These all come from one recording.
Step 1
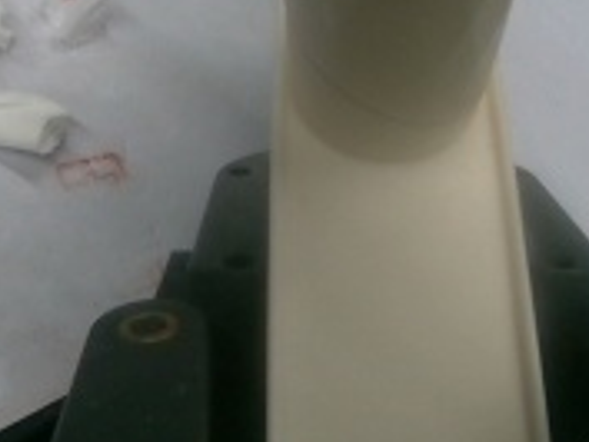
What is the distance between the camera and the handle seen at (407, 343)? Approx. 0.08 m
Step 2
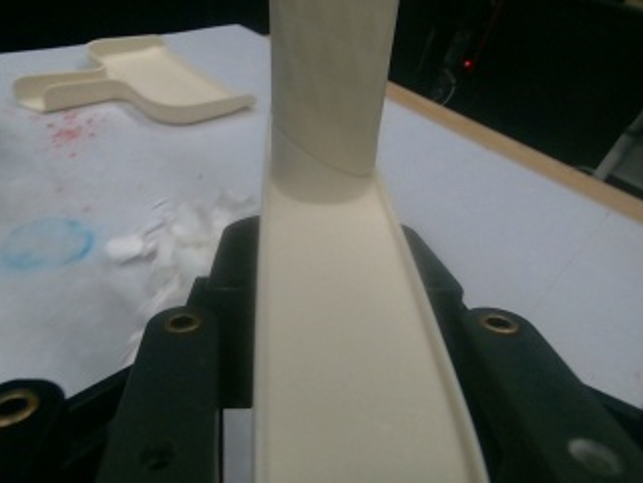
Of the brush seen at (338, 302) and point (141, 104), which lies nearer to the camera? The brush seen at (338, 302)
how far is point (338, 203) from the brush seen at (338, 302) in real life Approx. 0.03 m
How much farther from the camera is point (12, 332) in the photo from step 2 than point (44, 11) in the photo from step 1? 0.03 m
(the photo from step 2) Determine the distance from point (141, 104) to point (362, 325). Approx. 0.36 m
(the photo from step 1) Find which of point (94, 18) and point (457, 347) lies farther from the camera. Point (94, 18)
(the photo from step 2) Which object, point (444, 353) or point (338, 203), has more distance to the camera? Point (338, 203)
